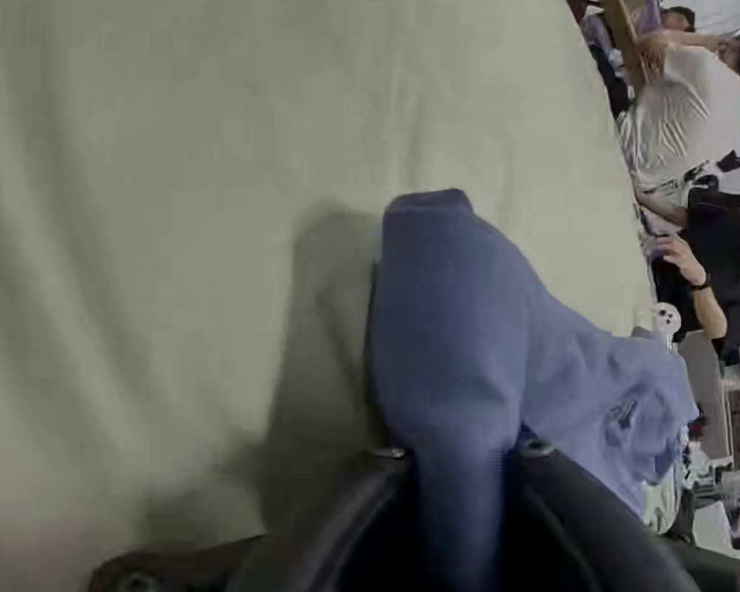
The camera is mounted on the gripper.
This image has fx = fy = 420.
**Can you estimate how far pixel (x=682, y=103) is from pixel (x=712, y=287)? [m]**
0.691

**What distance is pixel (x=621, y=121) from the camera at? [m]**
1.249

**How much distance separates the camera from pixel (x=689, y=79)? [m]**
1.014

